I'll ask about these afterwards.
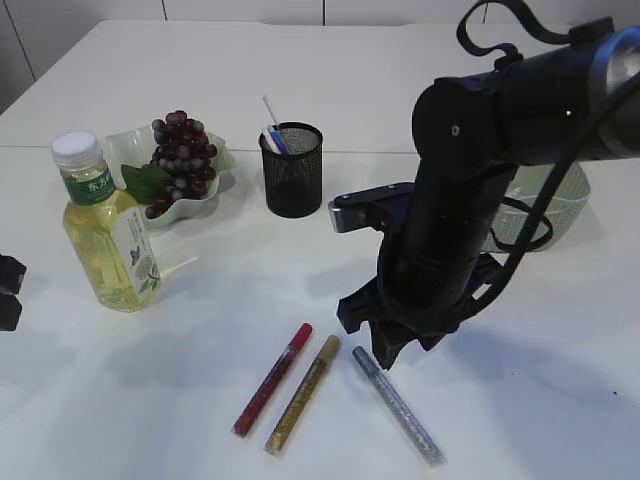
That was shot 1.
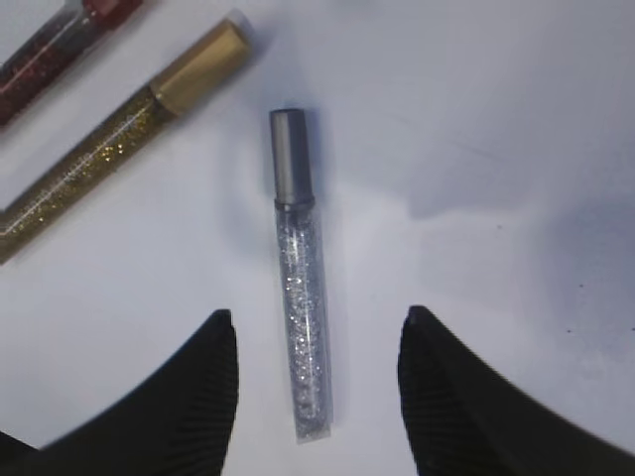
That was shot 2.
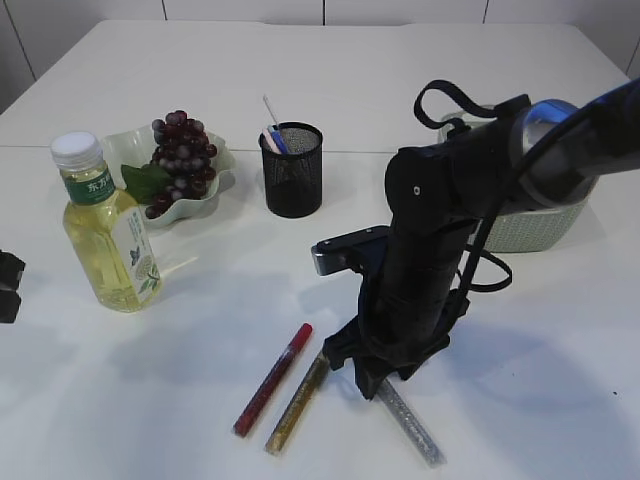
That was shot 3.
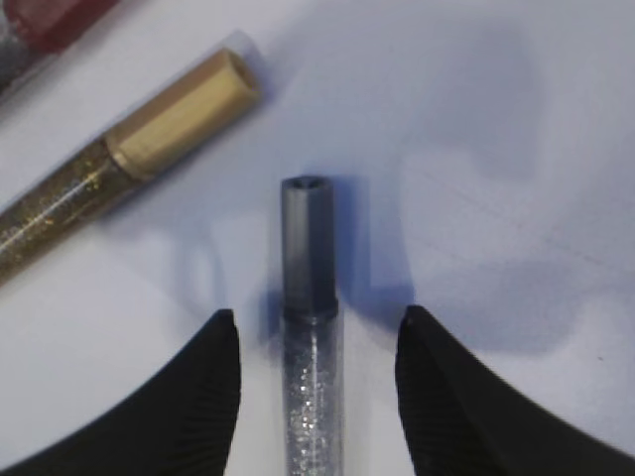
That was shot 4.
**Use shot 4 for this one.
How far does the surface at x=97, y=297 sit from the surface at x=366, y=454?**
8.6 cm

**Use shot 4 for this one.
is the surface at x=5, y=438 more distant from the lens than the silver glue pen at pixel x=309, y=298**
Yes

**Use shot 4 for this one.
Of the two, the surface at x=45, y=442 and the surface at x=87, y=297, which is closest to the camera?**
The surface at x=87, y=297

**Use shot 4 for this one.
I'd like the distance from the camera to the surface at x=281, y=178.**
11.4 cm

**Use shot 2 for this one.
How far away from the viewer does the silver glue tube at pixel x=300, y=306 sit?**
17.2 cm

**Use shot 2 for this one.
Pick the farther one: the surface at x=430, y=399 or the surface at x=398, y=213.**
The surface at x=398, y=213

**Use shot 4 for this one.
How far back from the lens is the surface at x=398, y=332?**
12.3 cm

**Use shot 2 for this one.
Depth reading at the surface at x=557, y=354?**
17.9 cm

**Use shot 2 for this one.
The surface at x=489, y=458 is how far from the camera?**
6.4 cm

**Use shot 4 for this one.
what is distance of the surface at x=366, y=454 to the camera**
13.8 cm

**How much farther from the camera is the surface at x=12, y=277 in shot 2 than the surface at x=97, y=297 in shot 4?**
6.3 cm

